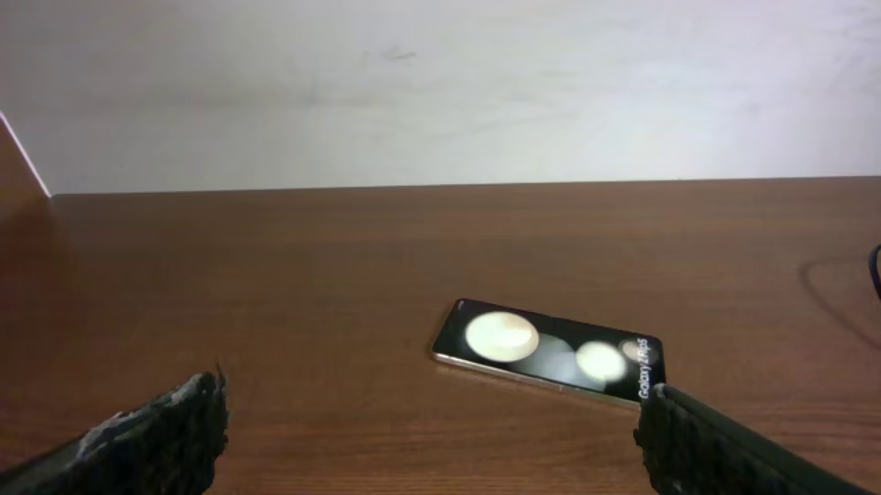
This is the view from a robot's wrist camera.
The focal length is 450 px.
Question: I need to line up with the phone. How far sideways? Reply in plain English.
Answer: To line the gripper up with the phone, it needs to move 9.2 centimeters right.

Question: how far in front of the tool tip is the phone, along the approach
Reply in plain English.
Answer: The axial distance from the jaws to the phone is 19.1 centimeters.

